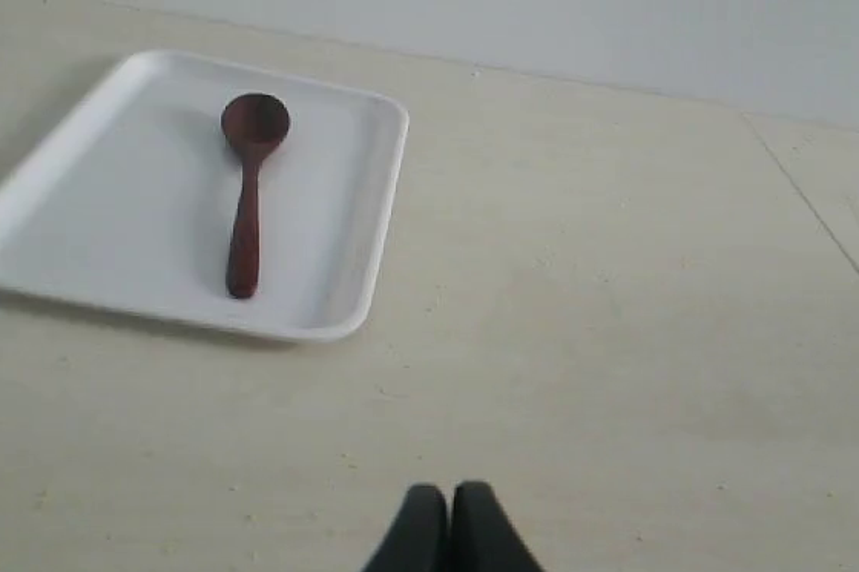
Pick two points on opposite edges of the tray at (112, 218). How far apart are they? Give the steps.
Physical size ≈ 19.7 cm
Opposite edges: (29, 159), (385, 228)
Size in pixels = √((385 − 29)² + (228 − 159)²) = 363 px
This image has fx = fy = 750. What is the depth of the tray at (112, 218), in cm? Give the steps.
Distance = focal length × physical size ÷ size in pixels = 750 × 19.7 ÷ 363 = 40.7 cm
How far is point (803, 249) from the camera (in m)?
0.53
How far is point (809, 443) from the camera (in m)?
0.38
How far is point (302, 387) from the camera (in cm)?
34.3
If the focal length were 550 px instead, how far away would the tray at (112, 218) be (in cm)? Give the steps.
Distance = focal length × physical size ÷ size in pixels = 550 × 19.7 ÷ 363 = 29.8 cm
